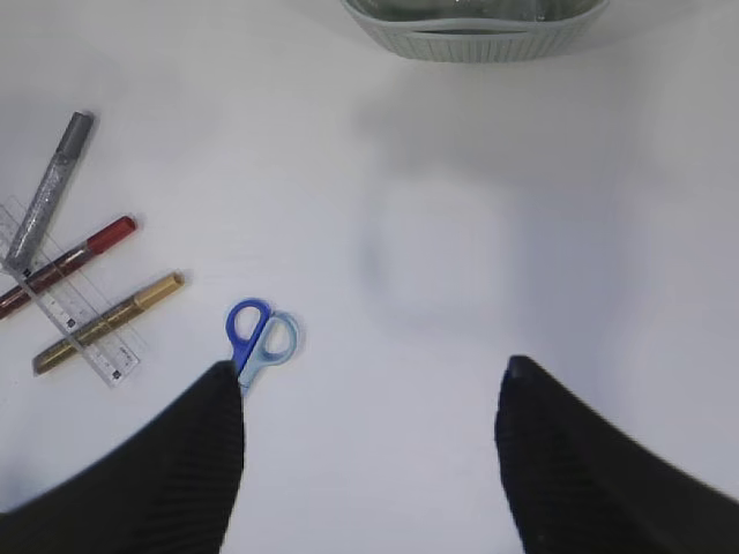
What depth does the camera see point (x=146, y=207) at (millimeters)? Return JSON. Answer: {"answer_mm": 414}
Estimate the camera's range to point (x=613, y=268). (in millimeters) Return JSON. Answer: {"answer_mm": 353}
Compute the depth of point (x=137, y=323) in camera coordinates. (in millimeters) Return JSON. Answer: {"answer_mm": 413}
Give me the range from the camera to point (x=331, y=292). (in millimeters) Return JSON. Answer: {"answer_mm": 387}
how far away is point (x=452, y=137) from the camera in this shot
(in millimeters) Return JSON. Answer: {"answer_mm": 374}
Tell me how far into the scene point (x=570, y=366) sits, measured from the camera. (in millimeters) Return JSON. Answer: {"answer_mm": 357}
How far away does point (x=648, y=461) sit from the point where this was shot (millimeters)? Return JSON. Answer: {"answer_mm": 80}
